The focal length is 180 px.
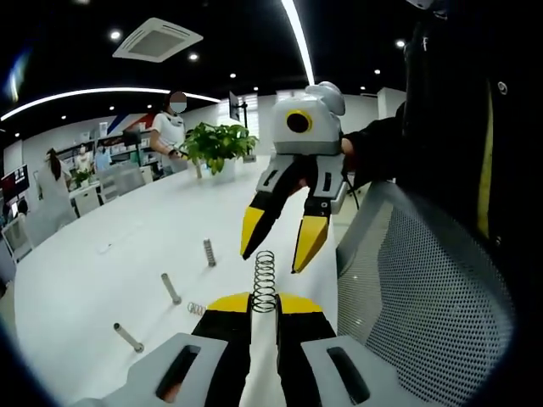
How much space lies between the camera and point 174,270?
309mm

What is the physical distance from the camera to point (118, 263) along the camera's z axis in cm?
31.0

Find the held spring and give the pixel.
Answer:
(265, 281)

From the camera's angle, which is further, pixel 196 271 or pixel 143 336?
pixel 196 271

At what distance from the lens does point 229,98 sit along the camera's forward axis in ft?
6.291

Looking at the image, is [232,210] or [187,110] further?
[187,110]

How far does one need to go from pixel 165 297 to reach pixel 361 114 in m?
5.689

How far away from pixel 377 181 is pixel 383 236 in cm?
11.1

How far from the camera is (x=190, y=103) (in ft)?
17.351

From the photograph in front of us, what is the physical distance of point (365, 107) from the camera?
4.047m

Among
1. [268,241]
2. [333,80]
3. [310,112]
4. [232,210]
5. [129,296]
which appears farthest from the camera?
[333,80]

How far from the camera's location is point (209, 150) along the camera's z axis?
80.5 centimetres

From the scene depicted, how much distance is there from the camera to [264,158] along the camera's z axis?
174.4 centimetres

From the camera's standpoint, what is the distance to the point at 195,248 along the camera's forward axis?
0.381 meters

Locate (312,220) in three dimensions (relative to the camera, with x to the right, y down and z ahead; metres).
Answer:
(0.039, 0.009, 0.148)

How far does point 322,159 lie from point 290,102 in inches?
2.82

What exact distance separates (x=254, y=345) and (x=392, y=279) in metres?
0.197

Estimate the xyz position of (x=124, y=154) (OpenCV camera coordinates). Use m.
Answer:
(-3.943, -1.535, 3.628)
